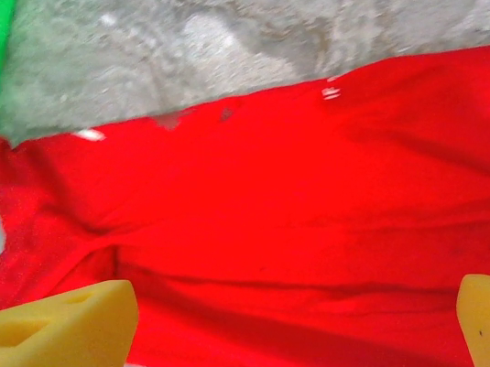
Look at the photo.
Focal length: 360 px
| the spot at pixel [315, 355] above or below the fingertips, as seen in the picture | below |
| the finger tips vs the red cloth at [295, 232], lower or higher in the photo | lower |
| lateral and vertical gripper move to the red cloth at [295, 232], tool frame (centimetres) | 0.1 right and 8.7 down |
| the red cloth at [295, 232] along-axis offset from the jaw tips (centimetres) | 14.3 |
